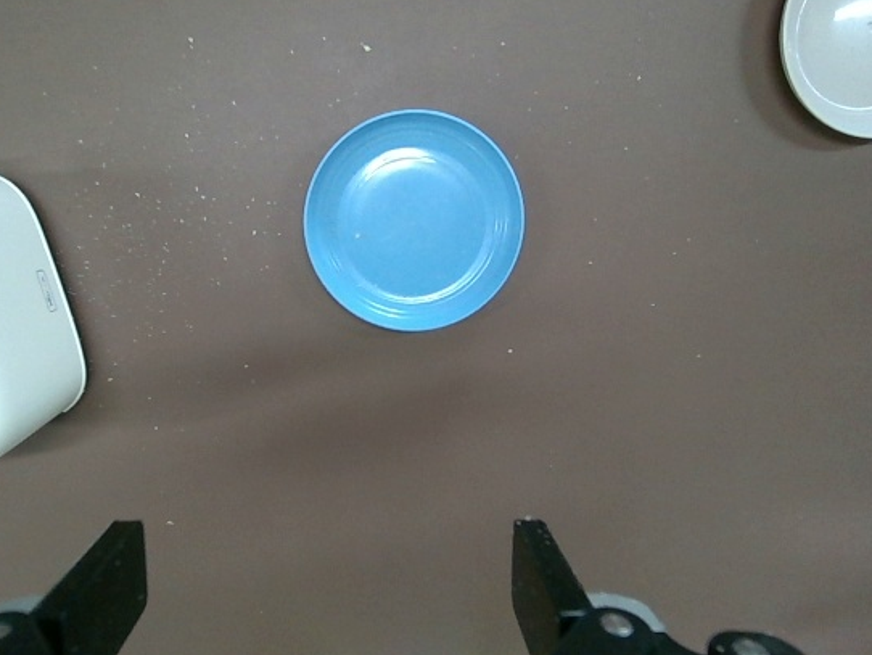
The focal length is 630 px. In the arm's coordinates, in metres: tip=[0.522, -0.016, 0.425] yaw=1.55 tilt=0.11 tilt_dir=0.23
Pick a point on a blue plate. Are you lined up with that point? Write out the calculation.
Blue plate: at (414, 210)
Going straight down, the gripper lands at: (346, 276)
Offset right in the image ≈ 0.064 m
Offset up in the image ≈ 0.059 m
Image right, in the arm's axes = (cos(yaw), sin(yaw)) = (cos(1.55), sin(1.55)) = (0.021, 1.000)
Image up, in the arm's axes = (-sin(yaw), cos(yaw)) = (-1.000, 0.021)
Move = offset right * image right + offset up * image up = 0.064 * (0.021, 1.000) + 0.059 * (-1.000, 0.021) = (-0.058, 0.065) m
New position = tip + move = (0.522, -0.016) + (-0.058, 0.065) = (0.464, 0.049) m
Length of the move = sqrt((-0.058)^2 + 0.065^2) = 0.087 m
Lined up (within 0.02 m)? 0.087 >= 0.02, so no
